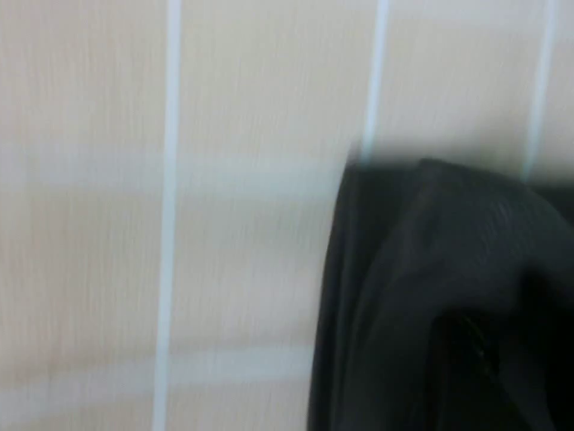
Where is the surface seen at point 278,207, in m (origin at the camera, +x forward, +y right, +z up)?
(0.132, -0.002, 0.002)

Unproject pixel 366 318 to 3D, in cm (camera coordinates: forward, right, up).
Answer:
(13.9, 2.1, -2.7)

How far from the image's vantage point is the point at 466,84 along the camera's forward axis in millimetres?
144

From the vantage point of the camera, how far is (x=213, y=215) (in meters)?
0.127

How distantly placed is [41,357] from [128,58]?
0.067 m

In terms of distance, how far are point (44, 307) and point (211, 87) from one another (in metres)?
0.060

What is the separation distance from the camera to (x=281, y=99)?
0.130 metres

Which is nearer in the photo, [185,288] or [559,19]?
[185,288]

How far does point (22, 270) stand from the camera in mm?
116

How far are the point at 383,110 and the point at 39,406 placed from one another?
10.5cm

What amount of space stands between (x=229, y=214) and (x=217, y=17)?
0.045m

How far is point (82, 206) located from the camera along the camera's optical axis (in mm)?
118

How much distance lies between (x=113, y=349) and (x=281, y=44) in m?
0.080

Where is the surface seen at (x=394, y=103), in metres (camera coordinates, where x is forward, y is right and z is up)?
(0.139, 0.028, 0.029)

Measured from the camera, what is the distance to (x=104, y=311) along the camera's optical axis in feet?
0.397

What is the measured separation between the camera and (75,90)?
116 mm

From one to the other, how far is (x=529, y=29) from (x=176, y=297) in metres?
0.119

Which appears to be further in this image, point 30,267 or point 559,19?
point 559,19

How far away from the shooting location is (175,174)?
4.87 inches

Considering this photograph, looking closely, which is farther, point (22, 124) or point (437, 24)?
point (437, 24)

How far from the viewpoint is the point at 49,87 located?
115 millimetres
